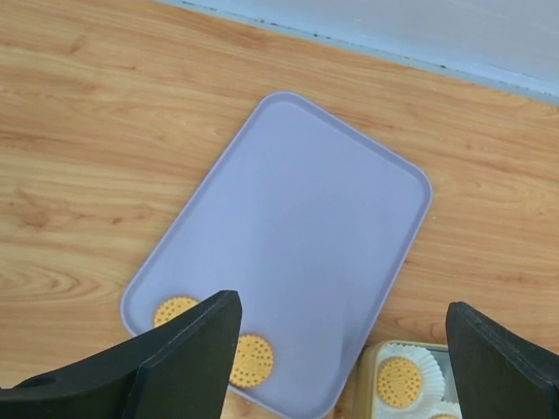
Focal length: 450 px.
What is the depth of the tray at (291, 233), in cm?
45.8
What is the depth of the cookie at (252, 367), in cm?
40.6
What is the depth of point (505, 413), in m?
0.094
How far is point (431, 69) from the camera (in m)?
0.589
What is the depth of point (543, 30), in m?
0.536
